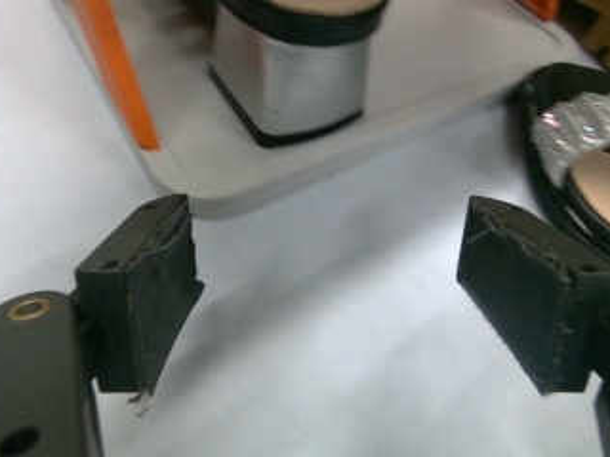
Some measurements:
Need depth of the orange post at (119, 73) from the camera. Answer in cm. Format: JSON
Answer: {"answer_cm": 13.1}
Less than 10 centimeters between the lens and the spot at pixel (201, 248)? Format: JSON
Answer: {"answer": false}
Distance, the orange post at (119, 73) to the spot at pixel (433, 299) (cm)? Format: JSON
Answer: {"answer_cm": 12.9}
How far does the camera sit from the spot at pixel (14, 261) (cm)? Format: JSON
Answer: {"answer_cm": 12.8}
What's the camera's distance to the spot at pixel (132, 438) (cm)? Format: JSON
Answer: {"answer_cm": 10.8}
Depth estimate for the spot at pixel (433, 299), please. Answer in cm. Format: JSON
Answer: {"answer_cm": 14.4}
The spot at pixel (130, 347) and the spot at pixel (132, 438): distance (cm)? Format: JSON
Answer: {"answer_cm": 5.3}
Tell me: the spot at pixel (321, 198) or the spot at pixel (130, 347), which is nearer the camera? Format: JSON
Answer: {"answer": "spot at pixel (130, 347)"}
